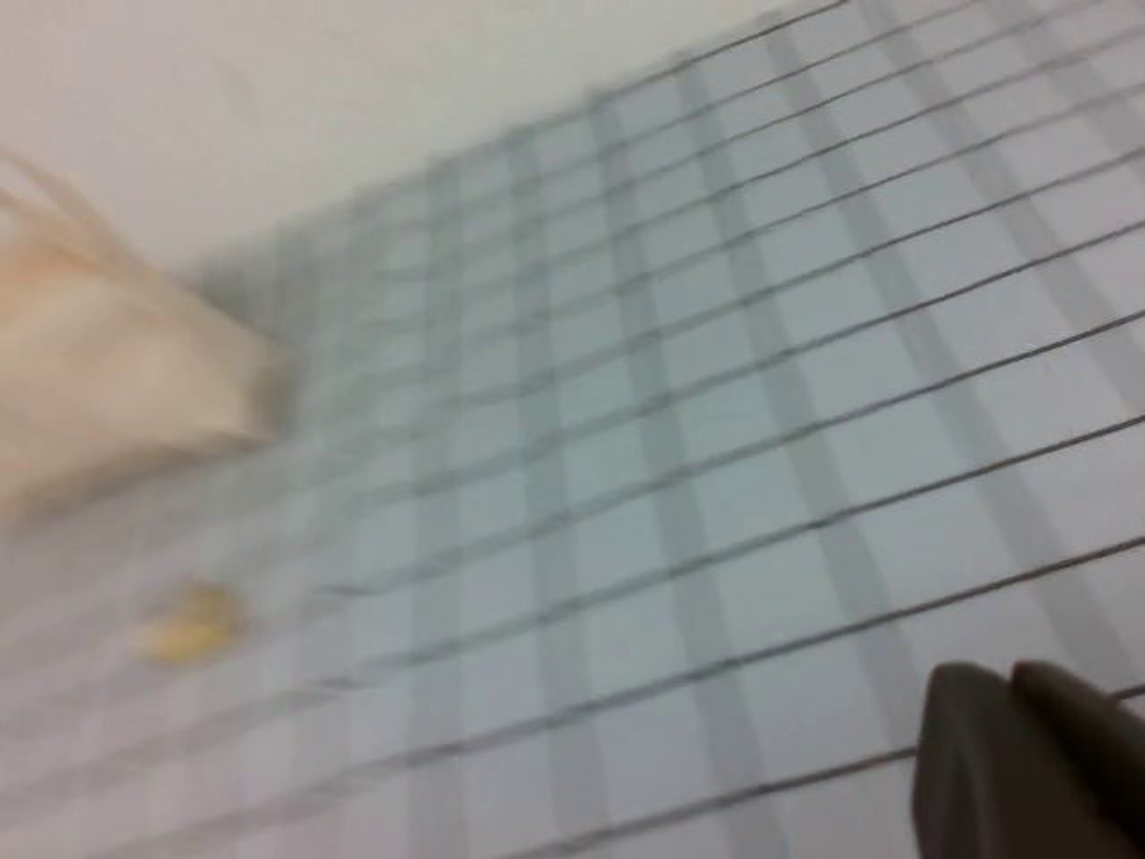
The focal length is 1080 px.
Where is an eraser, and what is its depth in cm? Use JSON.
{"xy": [195, 623], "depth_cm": 46.5}
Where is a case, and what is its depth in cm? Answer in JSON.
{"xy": [99, 376], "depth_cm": 51.8}
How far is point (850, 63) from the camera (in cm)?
52.7
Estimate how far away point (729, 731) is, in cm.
32.6
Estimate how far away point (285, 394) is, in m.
0.559
